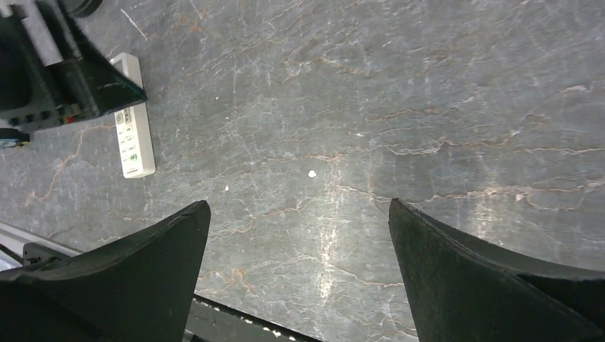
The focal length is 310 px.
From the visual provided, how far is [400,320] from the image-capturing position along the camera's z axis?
248 mm

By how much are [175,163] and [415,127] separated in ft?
0.86

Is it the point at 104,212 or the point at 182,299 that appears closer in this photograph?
the point at 182,299

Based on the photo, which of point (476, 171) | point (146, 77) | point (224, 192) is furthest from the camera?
point (146, 77)

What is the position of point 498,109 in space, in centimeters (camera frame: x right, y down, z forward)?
(14.1, -4.5, 21.9)

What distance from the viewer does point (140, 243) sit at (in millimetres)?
91

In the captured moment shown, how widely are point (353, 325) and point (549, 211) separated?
6.80 inches

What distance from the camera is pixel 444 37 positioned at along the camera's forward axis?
234 millimetres

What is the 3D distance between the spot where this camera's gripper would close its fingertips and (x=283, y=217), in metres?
0.15

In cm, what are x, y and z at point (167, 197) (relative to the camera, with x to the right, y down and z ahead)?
(-15.7, 3.1, 36.2)

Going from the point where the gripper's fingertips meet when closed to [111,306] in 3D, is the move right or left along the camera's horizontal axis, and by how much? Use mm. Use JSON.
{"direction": "left", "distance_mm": 44}

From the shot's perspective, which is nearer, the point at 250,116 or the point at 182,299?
the point at 182,299

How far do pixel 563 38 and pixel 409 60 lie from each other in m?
0.10

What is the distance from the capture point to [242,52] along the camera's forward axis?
314 millimetres

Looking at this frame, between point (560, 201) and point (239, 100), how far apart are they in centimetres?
27.8

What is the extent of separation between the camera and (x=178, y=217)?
0.12 meters

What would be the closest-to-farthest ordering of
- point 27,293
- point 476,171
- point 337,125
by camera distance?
point 27,293, point 476,171, point 337,125

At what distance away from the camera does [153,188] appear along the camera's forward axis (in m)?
0.37

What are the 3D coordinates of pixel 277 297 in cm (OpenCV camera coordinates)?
(-2.2, 12.2, 29.8)

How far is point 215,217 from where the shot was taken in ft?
1.08

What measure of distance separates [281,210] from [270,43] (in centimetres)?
16.4

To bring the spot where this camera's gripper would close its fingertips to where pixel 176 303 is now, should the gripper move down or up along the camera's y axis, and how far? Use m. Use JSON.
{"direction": "down", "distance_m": 0.030}

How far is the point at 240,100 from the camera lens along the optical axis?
316mm

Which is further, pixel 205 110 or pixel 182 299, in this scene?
pixel 205 110

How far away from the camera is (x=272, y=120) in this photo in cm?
30.0

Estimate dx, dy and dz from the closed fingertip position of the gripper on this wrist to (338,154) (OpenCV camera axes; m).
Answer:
(0.034, -0.032, 0.121)

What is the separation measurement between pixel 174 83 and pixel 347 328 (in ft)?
1.04
